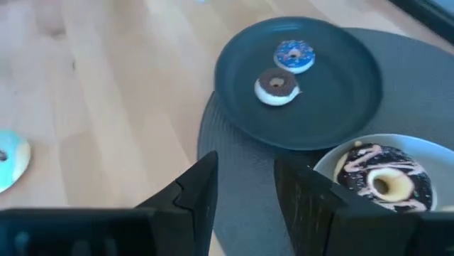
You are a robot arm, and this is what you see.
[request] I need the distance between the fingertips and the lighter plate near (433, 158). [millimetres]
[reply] Approx. 231 mm
